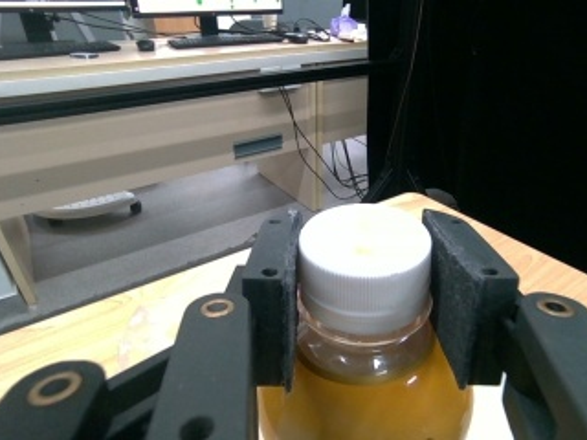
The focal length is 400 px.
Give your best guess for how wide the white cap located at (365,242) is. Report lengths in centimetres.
2.8 cm.
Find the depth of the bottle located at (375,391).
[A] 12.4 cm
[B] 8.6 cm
B
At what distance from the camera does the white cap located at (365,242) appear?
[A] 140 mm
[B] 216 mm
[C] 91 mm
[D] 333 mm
C
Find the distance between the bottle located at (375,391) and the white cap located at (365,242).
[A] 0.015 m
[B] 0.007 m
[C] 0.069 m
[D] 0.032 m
D
